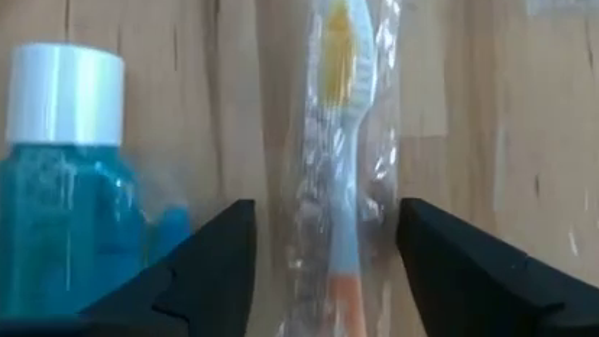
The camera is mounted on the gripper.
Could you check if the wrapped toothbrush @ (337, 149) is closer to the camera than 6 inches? yes
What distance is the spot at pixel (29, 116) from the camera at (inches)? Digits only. 3.0
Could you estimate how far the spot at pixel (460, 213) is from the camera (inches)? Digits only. 3.6
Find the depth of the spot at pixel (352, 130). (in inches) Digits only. 3.5
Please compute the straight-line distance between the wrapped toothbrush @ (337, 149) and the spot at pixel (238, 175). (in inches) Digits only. 0.8
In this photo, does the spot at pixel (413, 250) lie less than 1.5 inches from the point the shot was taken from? no
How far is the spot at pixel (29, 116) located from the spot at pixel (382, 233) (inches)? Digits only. 2.6
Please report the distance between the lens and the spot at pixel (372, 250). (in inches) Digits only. 3.6
